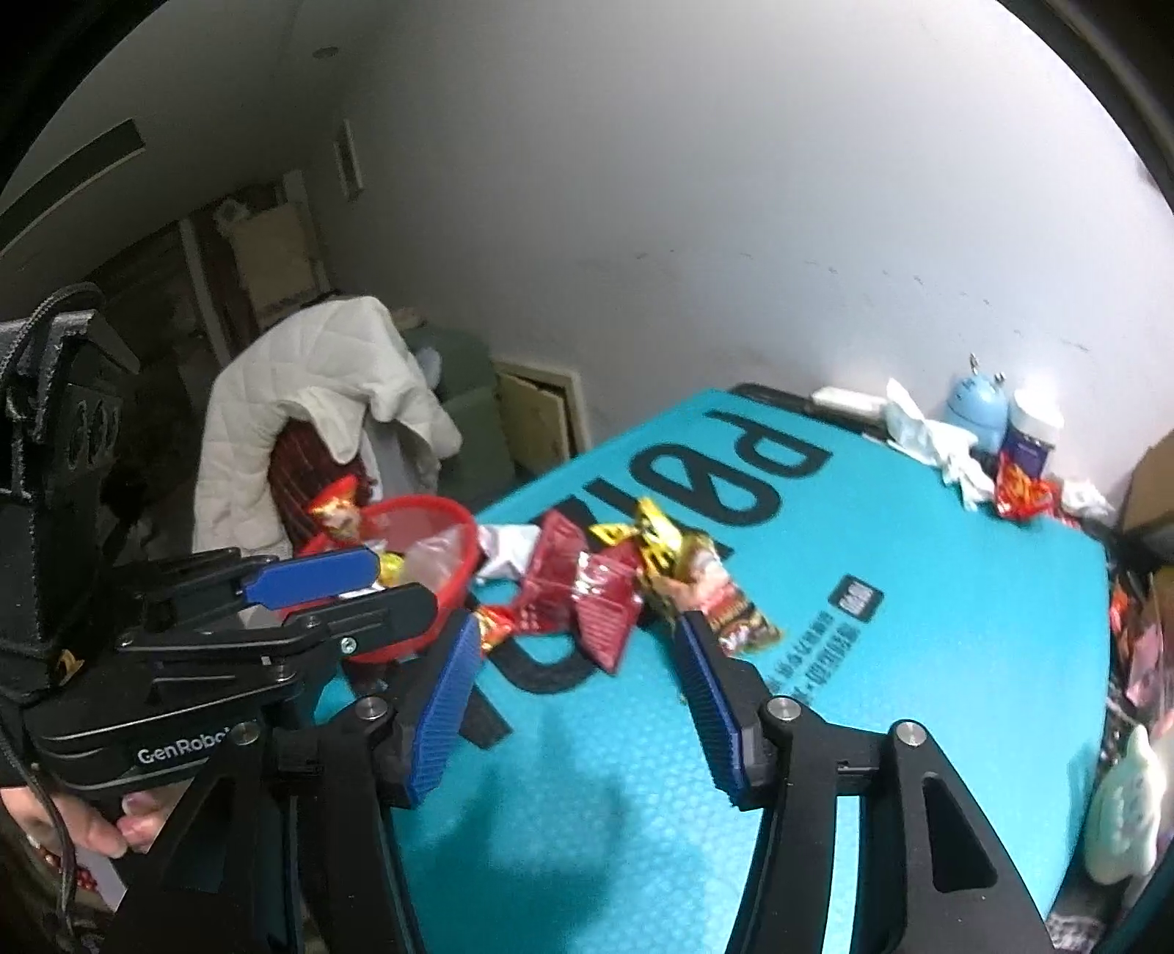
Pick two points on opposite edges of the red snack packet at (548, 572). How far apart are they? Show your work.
True span ≈ 9.1 cm
Endpoints: (535, 634), (561, 513)
Span in pixels = √((561 - 535)² + (634 - 513)²) = 124 px
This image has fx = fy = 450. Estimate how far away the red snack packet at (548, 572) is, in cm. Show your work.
Distance = focal length × true span / span in pixels = 450 × 9.1 / 124 = 33.0 cm
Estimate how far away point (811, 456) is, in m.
0.442
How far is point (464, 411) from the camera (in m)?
1.128
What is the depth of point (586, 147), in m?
0.631
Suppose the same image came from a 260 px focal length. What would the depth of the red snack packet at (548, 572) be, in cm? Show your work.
Distance = focal length × true span / span in pixels = 260 × 9.1 / 124 = 19.1 cm
